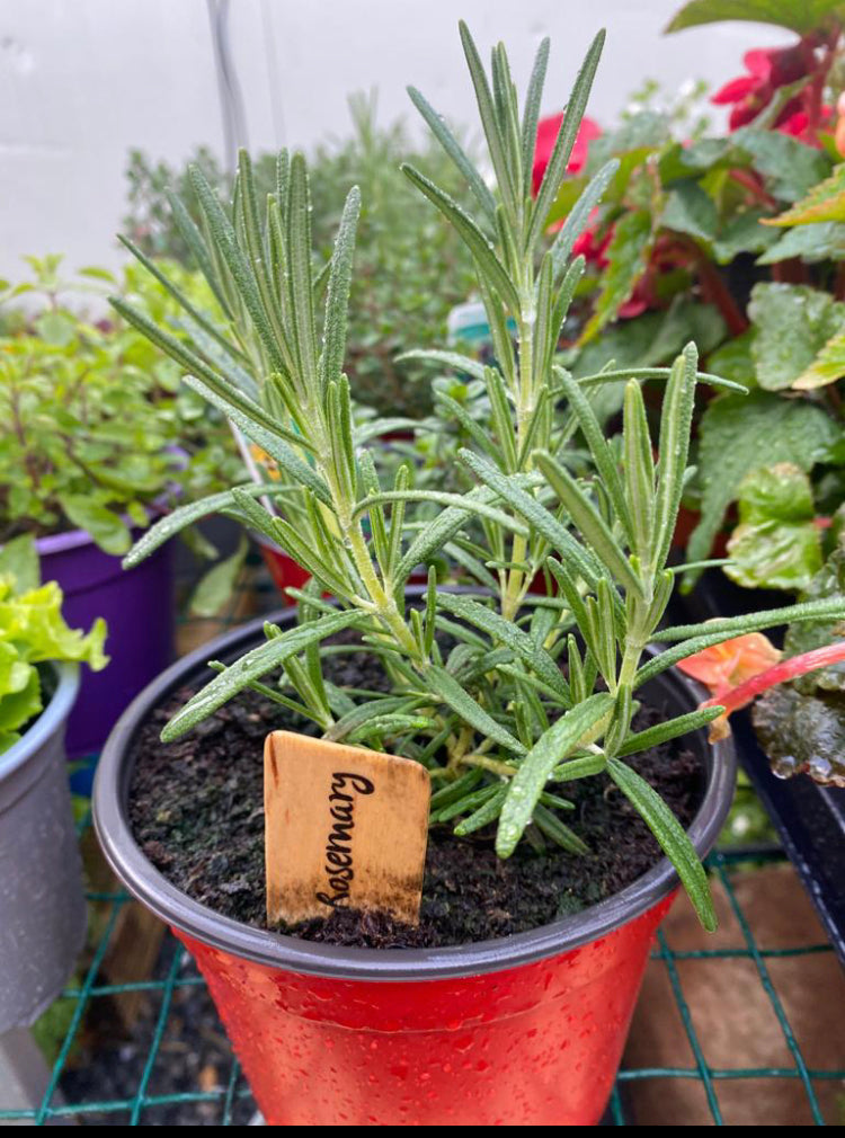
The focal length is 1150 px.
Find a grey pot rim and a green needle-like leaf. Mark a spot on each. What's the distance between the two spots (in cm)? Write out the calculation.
Grey pot rim: at (374, 960), depth: about 24.5 cm
Green needle-like leaf: at (252, 670), depth: about 24.1 cm
Offset across the image: about 6.7 cm
Depth offset = 24.5 - 24.1 = 0.4 cm
Straight-line distance = sqrt(offset across the image^2 + depth offset^2) = sqrt(6.7^2 + 0.4^2) = 6.7 cm
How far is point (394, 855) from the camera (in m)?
0.263
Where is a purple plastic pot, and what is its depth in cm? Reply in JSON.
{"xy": [124, 620], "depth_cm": 47.3}
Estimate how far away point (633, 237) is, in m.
0.437
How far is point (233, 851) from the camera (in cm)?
29.3
